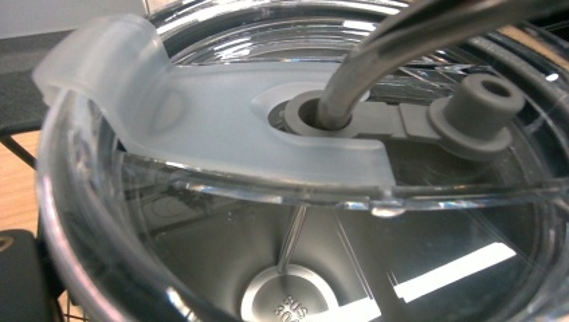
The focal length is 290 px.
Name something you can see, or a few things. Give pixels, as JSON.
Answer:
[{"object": "clear lidded tumbler", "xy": [200, 167]}]

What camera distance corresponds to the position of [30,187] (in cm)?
25.2
